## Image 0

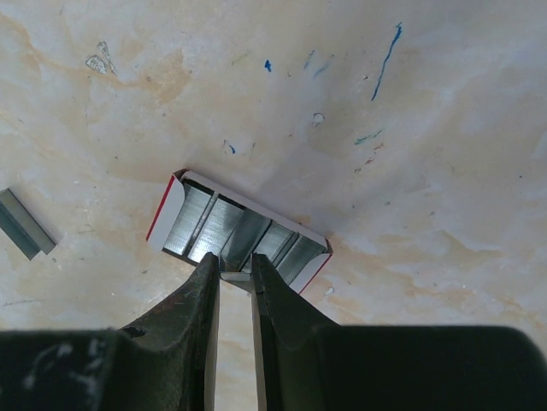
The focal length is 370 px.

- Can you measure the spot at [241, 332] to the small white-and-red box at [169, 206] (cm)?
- approximately 9.1 cm
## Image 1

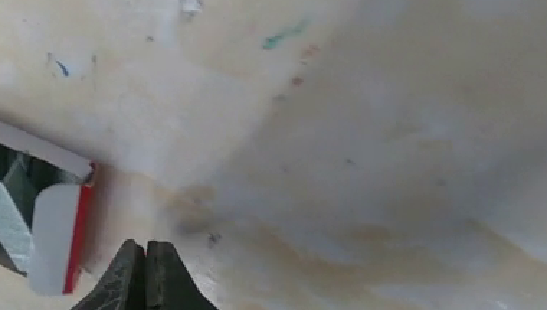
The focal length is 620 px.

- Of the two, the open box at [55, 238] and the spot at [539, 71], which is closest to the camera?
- the spot at [539, 71]
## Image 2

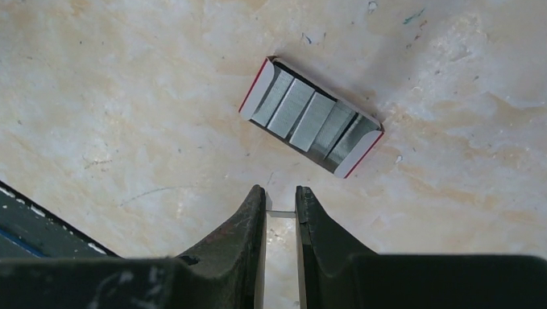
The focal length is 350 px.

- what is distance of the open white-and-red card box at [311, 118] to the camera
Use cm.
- approximately 18.9 cm
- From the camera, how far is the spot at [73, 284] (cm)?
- approximately 3.4 cm
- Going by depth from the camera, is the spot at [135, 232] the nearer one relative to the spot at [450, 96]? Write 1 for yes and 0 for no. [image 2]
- 0
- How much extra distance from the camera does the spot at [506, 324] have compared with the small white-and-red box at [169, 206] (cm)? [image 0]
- approximately 3.0 cm
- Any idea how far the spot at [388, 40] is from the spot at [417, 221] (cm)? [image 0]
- approximately 7.2 cm
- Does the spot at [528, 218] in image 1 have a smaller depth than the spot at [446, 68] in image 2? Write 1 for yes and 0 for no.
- 1
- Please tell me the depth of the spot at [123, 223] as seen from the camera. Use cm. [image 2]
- approximately 30.7 cm
